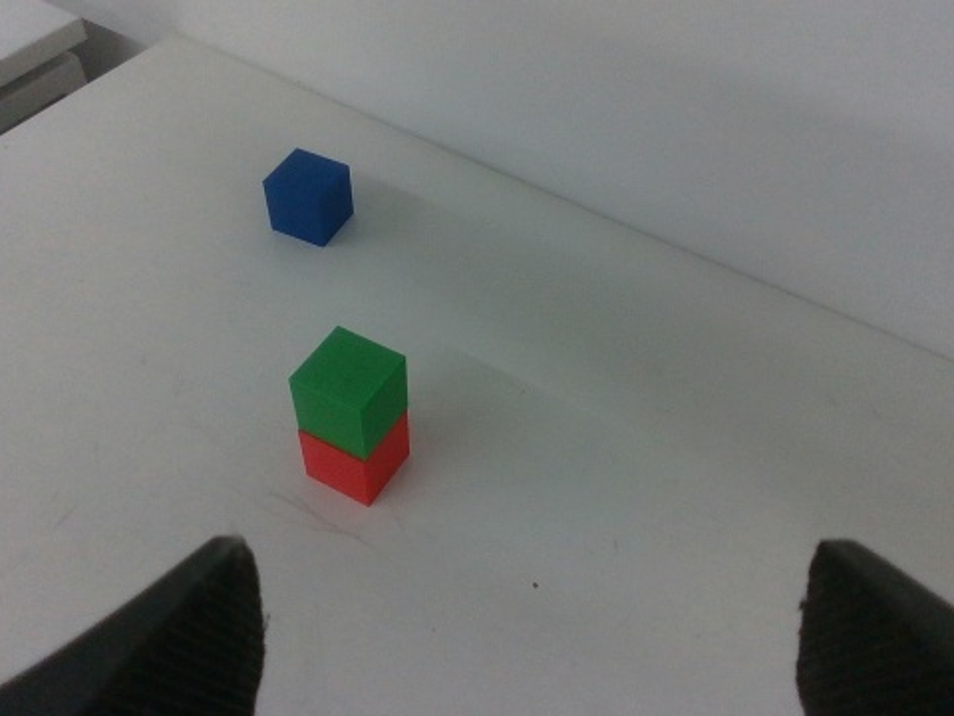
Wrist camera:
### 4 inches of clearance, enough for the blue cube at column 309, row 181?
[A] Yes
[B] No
A

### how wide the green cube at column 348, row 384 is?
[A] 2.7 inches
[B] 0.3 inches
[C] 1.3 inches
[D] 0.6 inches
A

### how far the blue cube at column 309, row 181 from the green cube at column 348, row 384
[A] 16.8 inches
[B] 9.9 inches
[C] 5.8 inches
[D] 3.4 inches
B

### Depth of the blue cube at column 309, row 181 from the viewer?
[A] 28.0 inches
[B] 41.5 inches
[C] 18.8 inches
A

